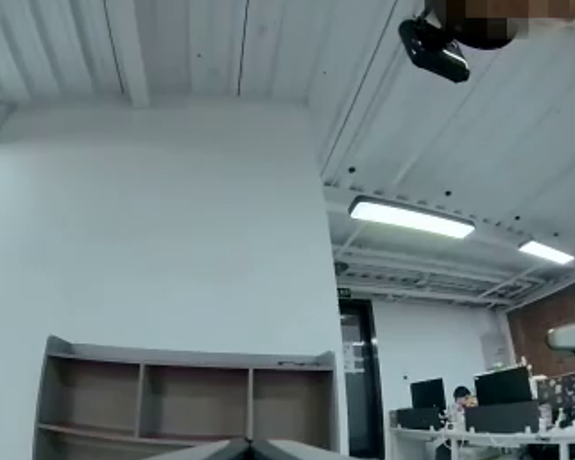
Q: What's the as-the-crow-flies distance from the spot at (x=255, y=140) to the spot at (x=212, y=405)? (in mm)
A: ~1313 mm
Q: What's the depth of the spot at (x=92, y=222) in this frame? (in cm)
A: ~98.4 cm
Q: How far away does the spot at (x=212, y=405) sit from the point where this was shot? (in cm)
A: ~69.6 cm
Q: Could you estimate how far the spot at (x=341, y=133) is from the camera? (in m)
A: ~2.108 m
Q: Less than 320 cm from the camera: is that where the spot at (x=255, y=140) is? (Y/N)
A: Y
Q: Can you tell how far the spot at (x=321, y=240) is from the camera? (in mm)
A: ~1191 mm
